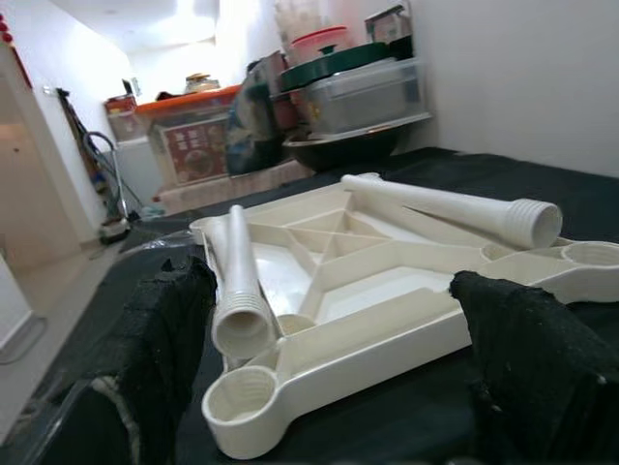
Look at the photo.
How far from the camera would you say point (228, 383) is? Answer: 29.9 centimeters, roughly.
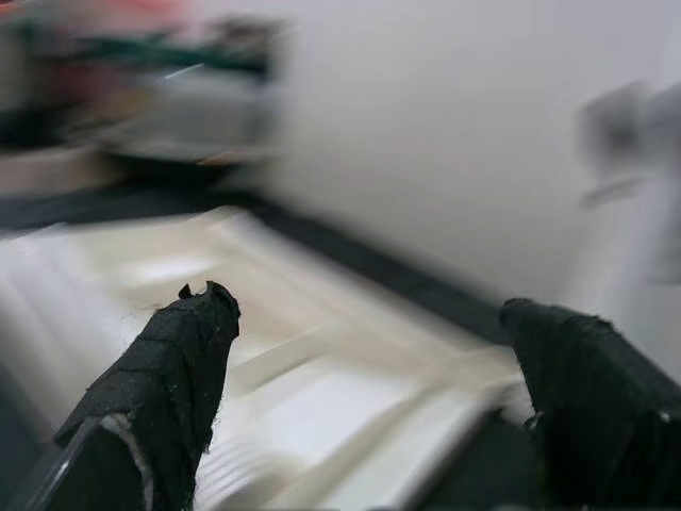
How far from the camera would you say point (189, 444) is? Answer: 7.5 centimeters, roughly.
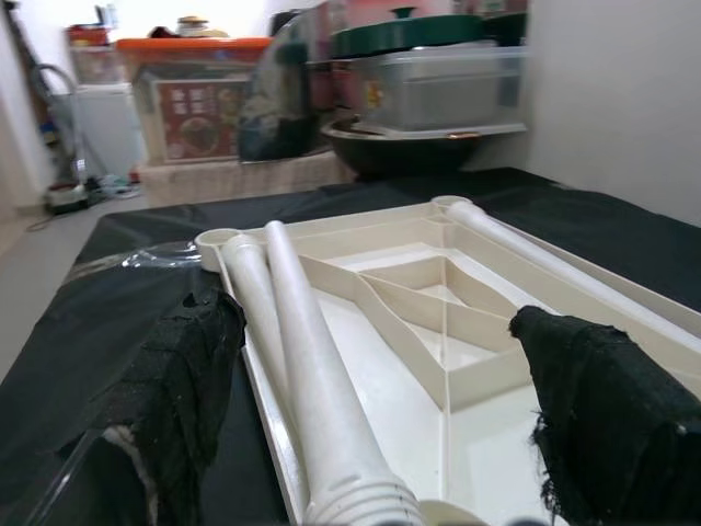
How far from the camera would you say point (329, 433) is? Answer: 22.3 centimeters, roughly.
